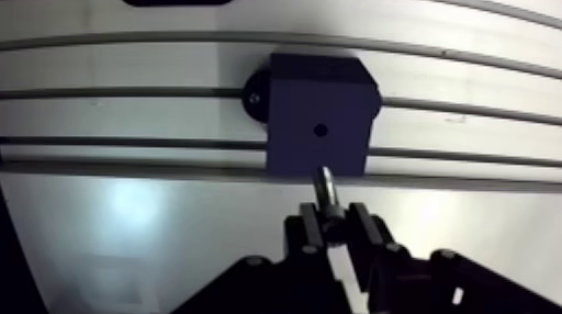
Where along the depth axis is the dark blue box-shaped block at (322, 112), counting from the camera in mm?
292 millimeters
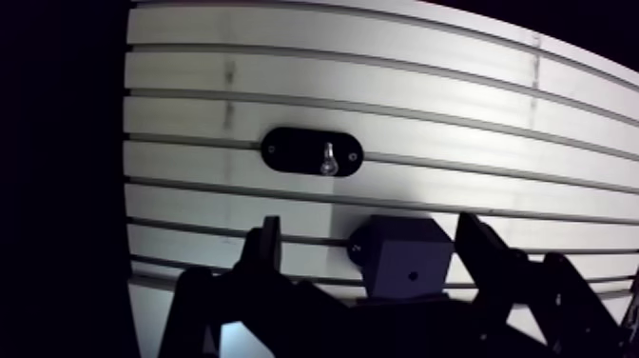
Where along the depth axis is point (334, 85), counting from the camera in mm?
360 millimeters
